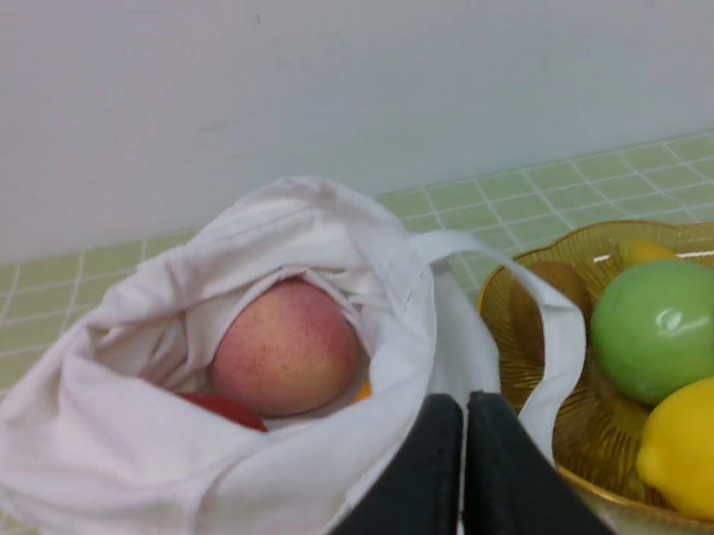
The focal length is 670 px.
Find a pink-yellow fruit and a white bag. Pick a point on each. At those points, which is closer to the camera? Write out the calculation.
Pink-yellow fruit: pixel (285, 347), depth ≈ 34.1 cm
White bag: pixel (119, 454), depth ≈ 23.2 cm
Depths: 23.2 < 34.1
Answer: white bag
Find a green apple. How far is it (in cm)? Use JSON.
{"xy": [669, 329], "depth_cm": 32.8}
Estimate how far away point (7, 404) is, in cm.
26.2
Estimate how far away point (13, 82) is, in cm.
47.6
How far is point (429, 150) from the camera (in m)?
0.60
